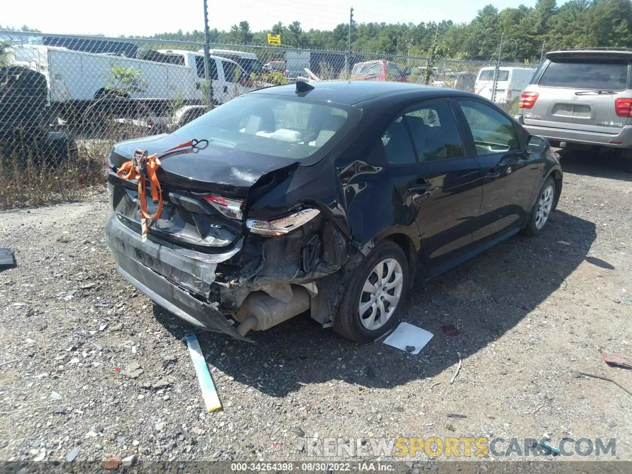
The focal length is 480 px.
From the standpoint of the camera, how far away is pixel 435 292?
4.25 metres

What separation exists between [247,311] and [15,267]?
2585mm

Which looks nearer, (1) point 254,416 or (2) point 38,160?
(1) point 254,416

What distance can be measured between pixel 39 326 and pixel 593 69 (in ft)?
29.1

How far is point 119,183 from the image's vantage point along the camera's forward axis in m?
3.38

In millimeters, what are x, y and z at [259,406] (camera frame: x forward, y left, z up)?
(2797, 329, -979)

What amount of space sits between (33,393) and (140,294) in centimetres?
123

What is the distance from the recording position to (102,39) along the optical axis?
676cm

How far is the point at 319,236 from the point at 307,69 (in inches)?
333

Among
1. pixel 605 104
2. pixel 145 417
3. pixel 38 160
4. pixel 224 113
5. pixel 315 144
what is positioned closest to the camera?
pixel 145 417

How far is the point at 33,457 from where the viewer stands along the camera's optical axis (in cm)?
237

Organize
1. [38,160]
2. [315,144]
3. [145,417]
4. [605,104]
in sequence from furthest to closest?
[605,104] → [38,160] → [315,144] → [145,417]

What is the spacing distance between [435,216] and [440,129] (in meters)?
0.73

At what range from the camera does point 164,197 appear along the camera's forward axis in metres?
2.97

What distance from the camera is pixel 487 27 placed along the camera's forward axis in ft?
229

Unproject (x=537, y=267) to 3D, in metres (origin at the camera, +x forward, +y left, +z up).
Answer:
(4.86, -2.23, -0.31)

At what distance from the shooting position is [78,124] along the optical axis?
7.04 m

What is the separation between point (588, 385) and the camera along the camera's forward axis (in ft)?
10.2

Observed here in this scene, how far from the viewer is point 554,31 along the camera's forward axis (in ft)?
188

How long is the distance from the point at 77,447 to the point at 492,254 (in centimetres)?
420

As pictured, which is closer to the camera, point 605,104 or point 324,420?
point 324,420

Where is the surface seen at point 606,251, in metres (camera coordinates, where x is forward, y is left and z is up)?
(5.34, -3.21, -0.16)

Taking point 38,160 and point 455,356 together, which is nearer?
point 455,356
